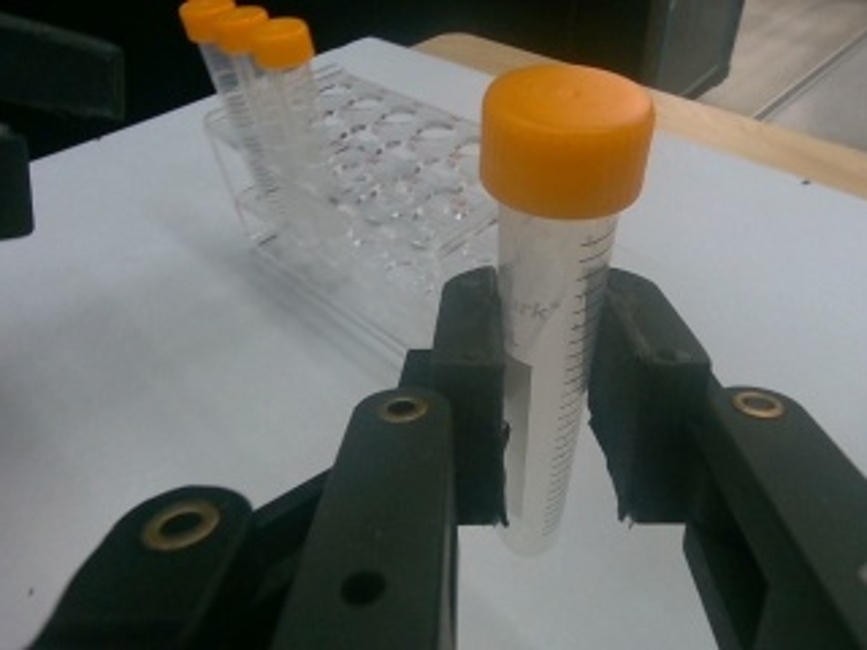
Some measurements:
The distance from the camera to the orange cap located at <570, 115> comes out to 5.9 centimeters.
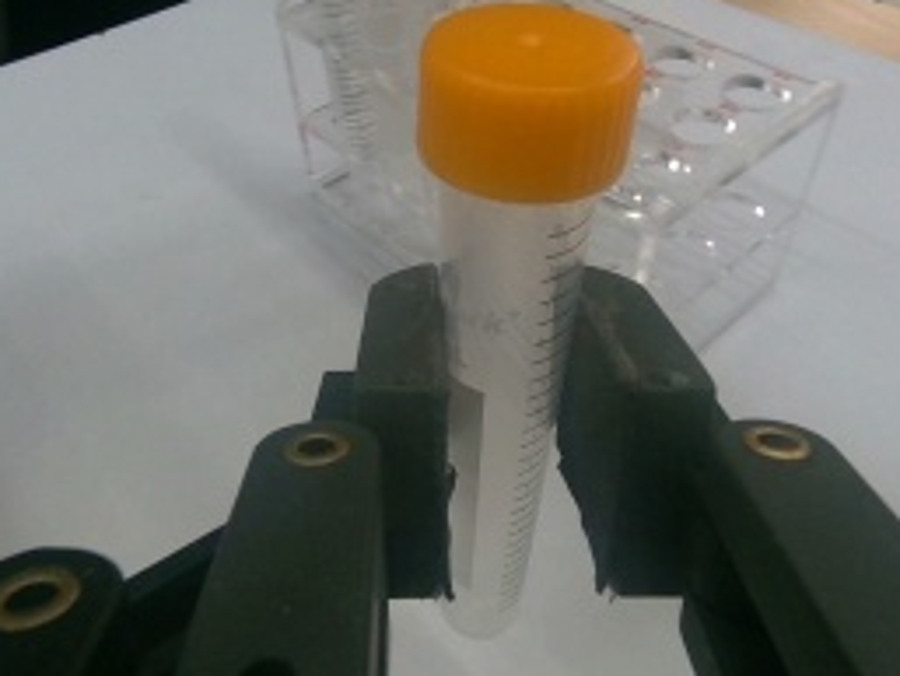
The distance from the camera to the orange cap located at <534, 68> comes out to 5.9 centimeters.
